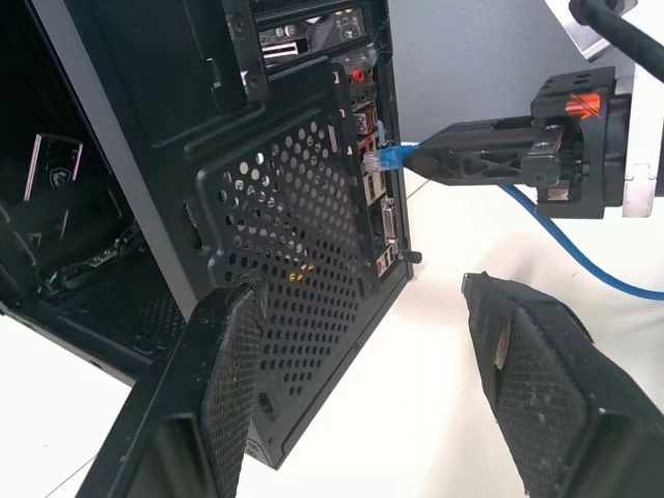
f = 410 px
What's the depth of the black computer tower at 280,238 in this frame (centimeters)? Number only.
19.9
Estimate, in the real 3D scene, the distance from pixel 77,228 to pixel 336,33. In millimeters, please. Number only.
351
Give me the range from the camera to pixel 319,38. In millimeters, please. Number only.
209
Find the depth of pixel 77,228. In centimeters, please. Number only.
42.3
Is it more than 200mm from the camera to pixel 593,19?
No.
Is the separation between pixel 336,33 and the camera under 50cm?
Yes.
